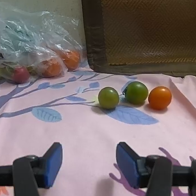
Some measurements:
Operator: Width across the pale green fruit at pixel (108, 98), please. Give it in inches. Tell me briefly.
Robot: It's about 1.0 in across.
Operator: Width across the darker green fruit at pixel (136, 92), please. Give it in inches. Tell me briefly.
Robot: It's about 1.2 in across.
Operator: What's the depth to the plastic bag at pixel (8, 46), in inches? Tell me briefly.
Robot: Looks like 11.9 in.
